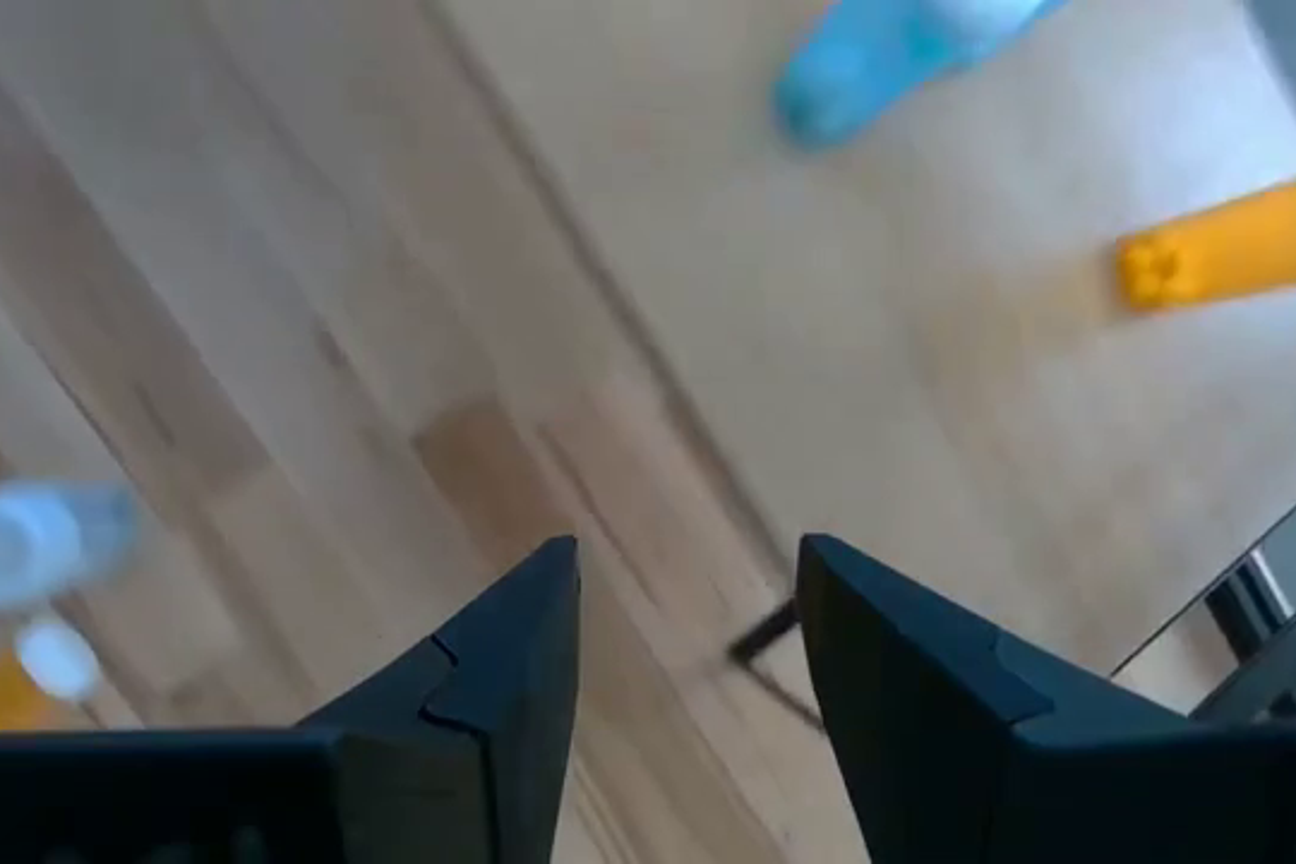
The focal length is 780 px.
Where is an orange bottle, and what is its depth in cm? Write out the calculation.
Pixel: (1249, 243)
Endpoints: (1243, 200), (1274, 286)
Size in pixels = √((1274 − 1243)² + (286 − 200)²) = 91 px
Physical size ≈ 2.0 cm
Depth = focal length × physical size ÷ size in pixels = 780 × 2.0 ÷ 91 = 17.1 cm
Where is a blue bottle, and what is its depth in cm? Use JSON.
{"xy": [874, 58], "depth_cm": 15.4}
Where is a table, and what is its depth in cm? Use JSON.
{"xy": [279, 313], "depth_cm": 29.0}
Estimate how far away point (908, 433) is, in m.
0.186
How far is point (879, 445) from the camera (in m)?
0.185
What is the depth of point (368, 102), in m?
0.299
